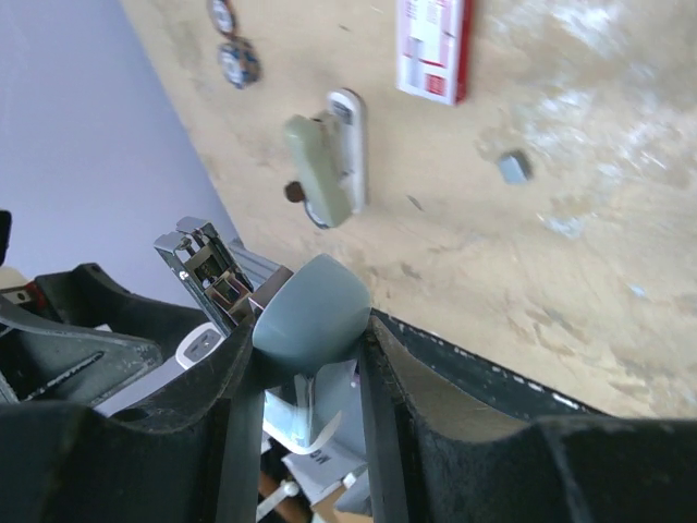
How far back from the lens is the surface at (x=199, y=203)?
The distance from the camera to the surface at (x=199, y=203) is 75.0 centimeters.

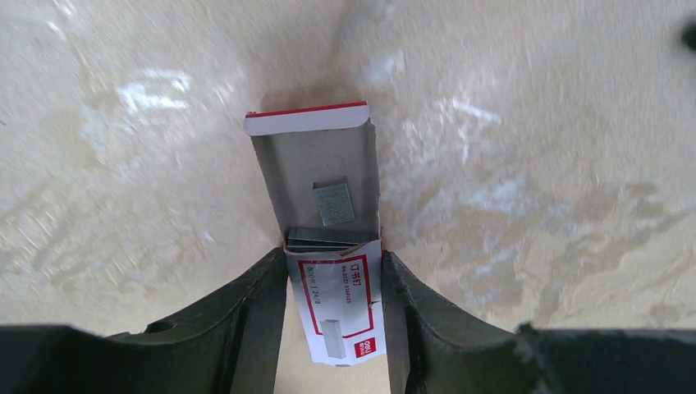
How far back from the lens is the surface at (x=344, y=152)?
The distance from the camera to the surface at (x=344, y=152) is 12.4 centimeters.

